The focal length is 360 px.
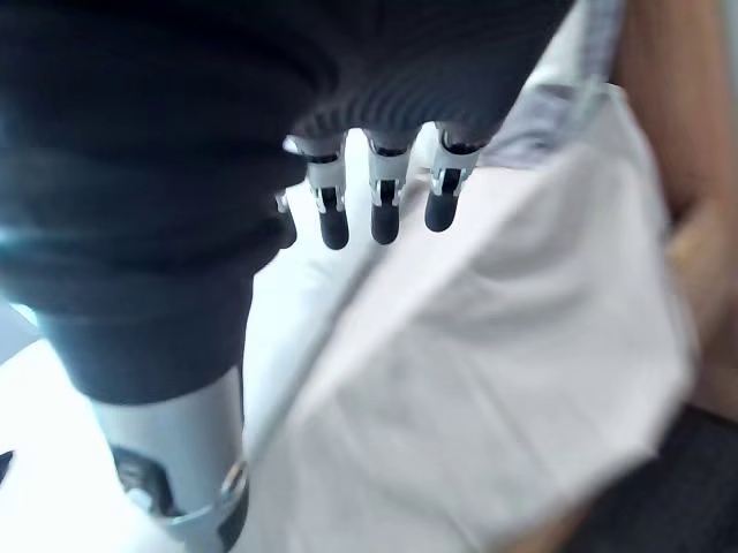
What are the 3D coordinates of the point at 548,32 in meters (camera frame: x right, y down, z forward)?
(0.037, -0.050, 0.069)

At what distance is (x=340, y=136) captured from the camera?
0.438 ft

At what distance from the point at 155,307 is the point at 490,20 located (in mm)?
75

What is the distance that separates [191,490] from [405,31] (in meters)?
0.106

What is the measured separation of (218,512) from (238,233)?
2.98 inches

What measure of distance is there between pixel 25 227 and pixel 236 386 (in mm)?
53

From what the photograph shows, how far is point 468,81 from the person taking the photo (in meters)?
0.076

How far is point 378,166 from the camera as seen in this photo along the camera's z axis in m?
0.156

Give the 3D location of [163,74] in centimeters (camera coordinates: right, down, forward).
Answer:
(-2.2, -2.6, 4.3)

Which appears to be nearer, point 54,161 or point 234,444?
point 54,161

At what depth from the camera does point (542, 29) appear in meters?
0.068

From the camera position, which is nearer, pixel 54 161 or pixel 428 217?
pixel 54 161

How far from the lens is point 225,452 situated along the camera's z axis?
3.59 inches

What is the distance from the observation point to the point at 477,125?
0.322 feet

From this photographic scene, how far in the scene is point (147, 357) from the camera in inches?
2.66

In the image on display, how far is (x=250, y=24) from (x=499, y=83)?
0.193ft

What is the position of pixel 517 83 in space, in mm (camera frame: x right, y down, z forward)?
(37, -47, 82)

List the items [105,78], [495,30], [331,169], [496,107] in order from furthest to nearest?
[331,169] → [496,107] → [495,30] → [105,78]

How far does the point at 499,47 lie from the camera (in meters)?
0.069

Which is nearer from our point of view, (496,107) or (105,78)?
(105,78)

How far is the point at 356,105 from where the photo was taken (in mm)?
76

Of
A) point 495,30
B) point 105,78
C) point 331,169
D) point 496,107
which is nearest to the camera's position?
point 105,78

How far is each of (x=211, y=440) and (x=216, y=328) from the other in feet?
0.101
